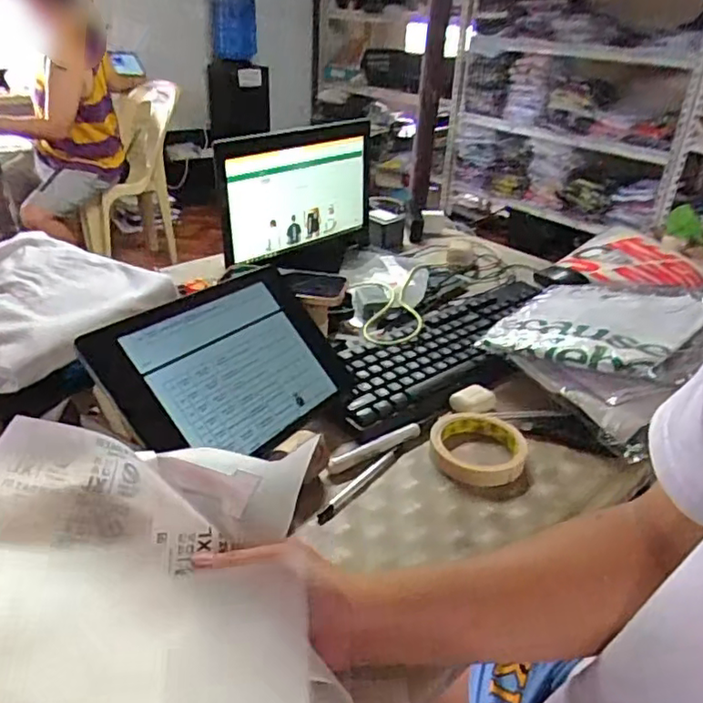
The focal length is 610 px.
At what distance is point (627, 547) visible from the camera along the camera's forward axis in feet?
1.276

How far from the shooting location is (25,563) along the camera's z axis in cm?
36.5

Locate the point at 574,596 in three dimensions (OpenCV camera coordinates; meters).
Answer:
(0.140, 0.155, 0.383)

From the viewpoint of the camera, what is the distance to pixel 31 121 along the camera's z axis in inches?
95.58

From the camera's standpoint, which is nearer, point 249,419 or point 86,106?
point 249,419

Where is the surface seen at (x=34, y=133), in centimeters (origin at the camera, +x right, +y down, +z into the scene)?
(-127.8, -87.8, 244.1)

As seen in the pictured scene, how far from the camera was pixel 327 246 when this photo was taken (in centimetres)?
106.6

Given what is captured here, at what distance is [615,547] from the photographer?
1.286 ft

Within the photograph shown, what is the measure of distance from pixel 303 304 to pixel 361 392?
119 mm

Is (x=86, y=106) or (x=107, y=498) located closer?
(x=107, y=498)

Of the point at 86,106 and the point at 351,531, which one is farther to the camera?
the point at 86,106

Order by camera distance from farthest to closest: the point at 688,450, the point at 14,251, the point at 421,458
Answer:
the point at 14,251, the point at 421,458, the point at 688,450

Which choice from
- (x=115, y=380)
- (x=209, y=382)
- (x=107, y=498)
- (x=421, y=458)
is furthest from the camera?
(x=421, y=458)

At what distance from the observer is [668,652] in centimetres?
30.6

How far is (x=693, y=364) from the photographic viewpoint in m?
0.627

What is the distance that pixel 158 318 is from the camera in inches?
21.37

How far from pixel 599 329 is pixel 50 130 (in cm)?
250.1

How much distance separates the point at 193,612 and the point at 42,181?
2615 millimetres

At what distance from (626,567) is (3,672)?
356mm

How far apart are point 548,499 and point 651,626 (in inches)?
9.99

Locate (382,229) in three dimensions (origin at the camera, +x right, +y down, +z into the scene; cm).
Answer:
(5.9, -23.0, 114.5)

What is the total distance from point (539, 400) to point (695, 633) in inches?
17.66

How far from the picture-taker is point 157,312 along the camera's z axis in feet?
1.790
